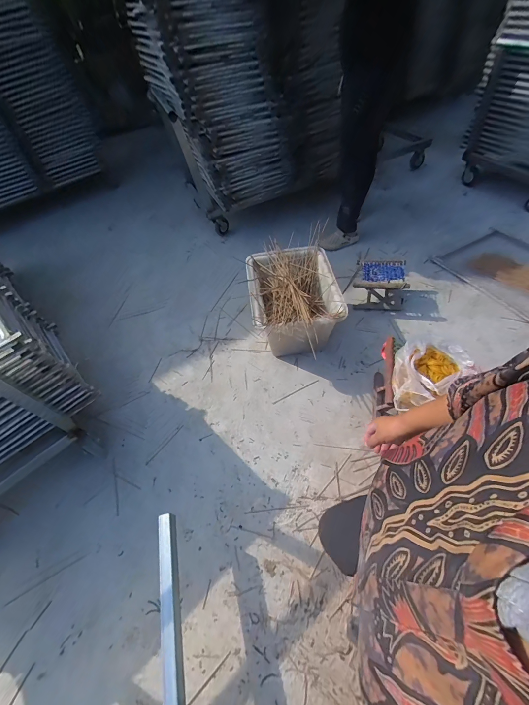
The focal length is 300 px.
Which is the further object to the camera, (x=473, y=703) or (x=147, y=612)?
(x=147, y=612)

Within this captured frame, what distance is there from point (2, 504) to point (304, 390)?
138.6 centimetres

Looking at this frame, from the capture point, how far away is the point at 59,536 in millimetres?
1145

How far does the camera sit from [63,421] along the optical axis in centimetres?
114.1

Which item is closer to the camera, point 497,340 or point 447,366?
point 447,366

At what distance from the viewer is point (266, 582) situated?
1031 mm

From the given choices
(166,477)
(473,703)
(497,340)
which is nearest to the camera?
(473,703)

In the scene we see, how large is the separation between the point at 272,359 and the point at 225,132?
4.515 ft

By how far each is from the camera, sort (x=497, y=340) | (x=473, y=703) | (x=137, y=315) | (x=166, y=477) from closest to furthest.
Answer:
(x=473, y=703) → (x=166, y=477) → (x=497, y=340) → (x=137, y=315)

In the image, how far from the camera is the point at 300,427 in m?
1.360

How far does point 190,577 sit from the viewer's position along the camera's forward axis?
105.0cm

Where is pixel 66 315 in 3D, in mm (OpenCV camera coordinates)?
(-1350, -251, 2034)

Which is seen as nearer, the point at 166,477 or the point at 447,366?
the point at 447,366

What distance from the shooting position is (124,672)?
0.926 metres

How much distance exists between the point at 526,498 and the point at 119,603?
132.8 centimetres

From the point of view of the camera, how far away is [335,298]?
1385mm

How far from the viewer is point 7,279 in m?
1.693

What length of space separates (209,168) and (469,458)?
7.023 ft

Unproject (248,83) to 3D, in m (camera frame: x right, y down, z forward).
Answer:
(-0.091, -1.581, 1.753)

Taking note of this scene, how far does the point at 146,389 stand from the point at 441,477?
1527 mm

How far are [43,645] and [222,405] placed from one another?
3.270 feet

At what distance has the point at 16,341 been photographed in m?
0.924

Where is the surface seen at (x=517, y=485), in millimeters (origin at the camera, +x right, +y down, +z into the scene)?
(150, 79, 176)
